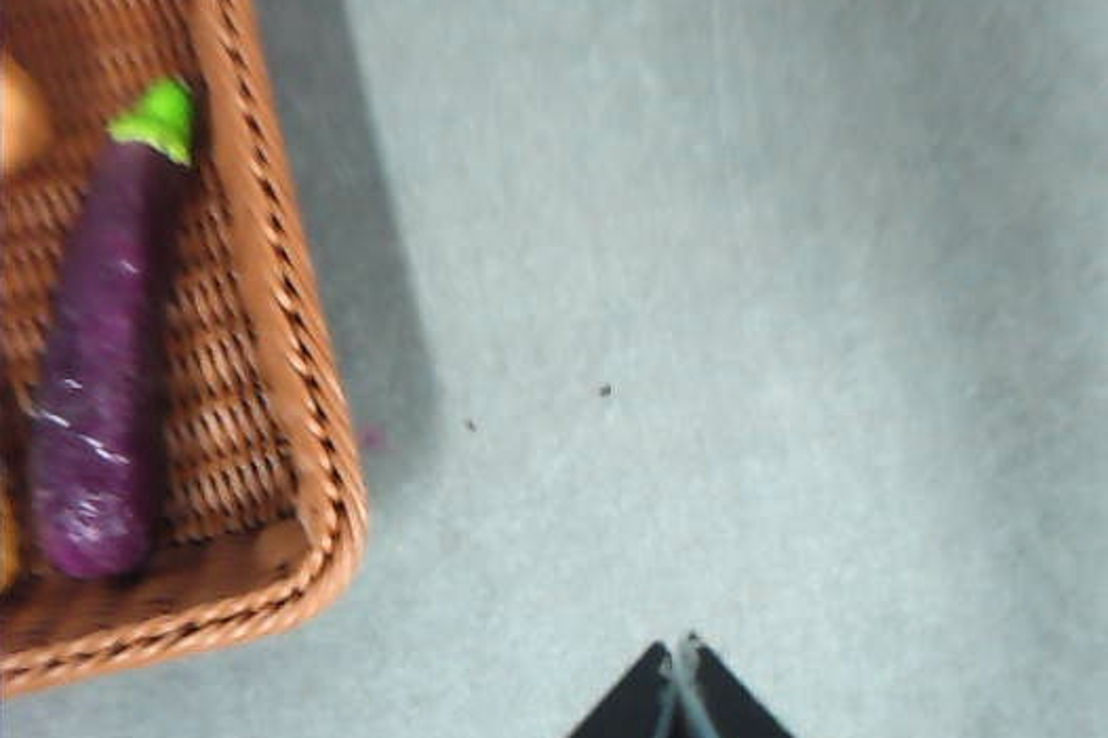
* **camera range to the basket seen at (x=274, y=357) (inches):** 11.9
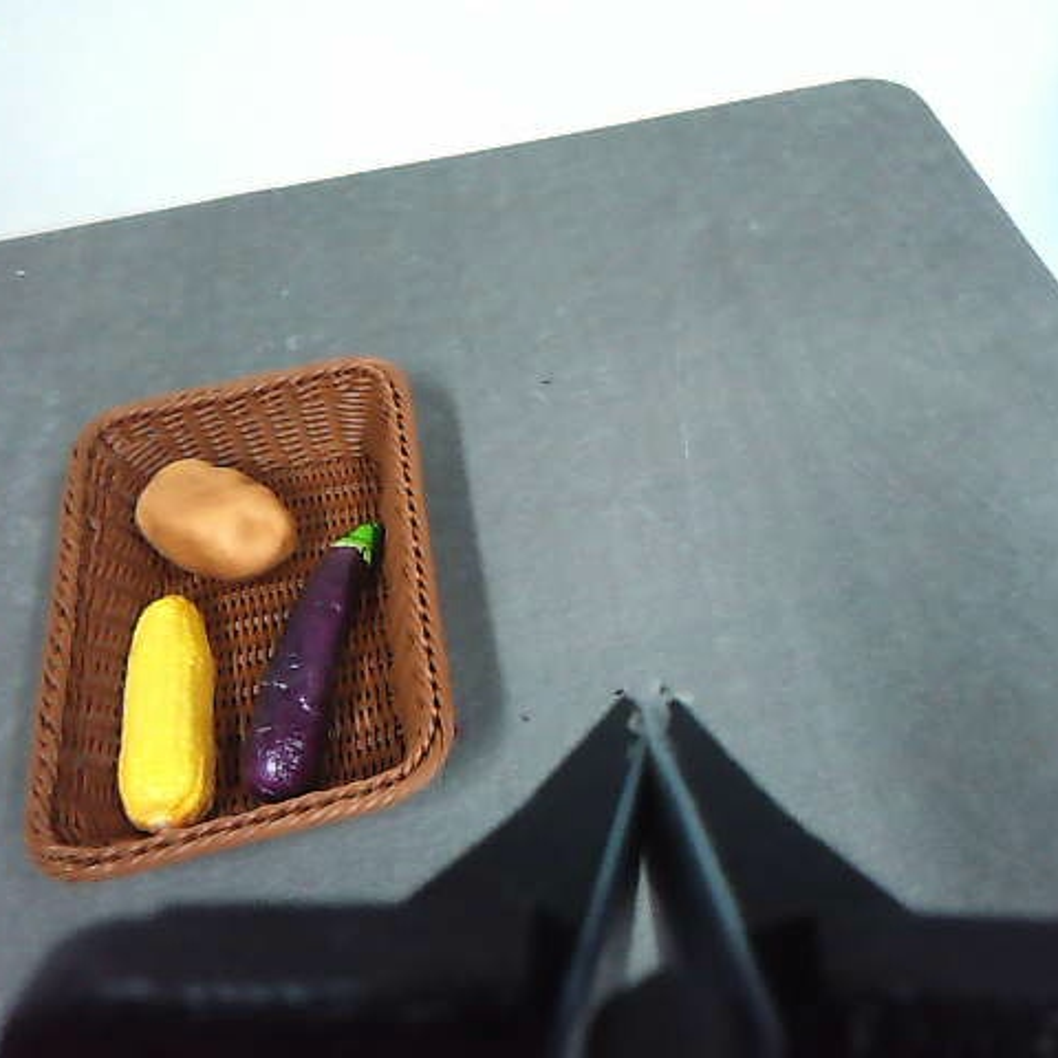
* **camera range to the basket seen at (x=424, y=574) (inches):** 20.2
